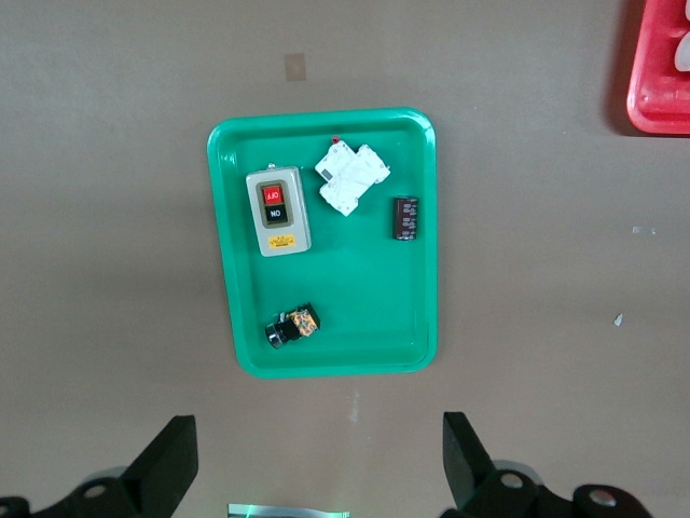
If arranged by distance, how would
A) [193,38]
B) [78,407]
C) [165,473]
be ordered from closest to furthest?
[165,473] < [193,38] < [78,407]

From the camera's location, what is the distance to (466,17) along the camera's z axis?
0.458 metres

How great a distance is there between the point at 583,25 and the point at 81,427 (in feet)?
2.789

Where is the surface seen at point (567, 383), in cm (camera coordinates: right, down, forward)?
(30.9, 16.9, 58.4)

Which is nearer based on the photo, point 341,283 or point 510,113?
point 510,113

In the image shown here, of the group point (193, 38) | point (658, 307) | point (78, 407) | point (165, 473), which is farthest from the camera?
point (78, 407)

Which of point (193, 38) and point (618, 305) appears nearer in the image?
point (193, 38)

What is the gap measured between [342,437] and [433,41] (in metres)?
0.538

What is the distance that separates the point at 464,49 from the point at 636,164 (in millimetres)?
251

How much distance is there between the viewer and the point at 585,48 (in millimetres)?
464

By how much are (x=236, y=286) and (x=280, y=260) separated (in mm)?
64

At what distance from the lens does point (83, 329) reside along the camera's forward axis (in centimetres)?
57.5

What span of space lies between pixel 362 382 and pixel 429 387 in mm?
95

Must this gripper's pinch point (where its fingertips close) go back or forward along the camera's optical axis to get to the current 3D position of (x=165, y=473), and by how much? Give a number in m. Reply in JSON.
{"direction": "back", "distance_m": 0.040}

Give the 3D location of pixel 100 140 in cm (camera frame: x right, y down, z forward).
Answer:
(-30.0, -14.9, 50.2)

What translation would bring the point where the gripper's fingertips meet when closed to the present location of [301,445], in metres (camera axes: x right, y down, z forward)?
(-0.060, 0.209, 0.458)

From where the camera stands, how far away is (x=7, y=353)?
1.925 feet

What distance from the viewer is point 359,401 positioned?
59.8 centimetres

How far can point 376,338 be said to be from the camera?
57.1 centimetres

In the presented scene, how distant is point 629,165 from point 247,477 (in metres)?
0.682

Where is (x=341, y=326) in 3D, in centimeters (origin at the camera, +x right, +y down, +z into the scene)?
(-1.0, 8.5, 56.7)

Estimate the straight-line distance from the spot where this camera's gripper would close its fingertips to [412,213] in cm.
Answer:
36.7

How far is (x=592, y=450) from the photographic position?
61.5 centimetres

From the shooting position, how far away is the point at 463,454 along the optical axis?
0.399ft

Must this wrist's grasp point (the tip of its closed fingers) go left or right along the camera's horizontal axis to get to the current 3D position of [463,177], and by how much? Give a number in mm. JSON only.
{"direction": "right", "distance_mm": 149}

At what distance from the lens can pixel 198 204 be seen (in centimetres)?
52.2
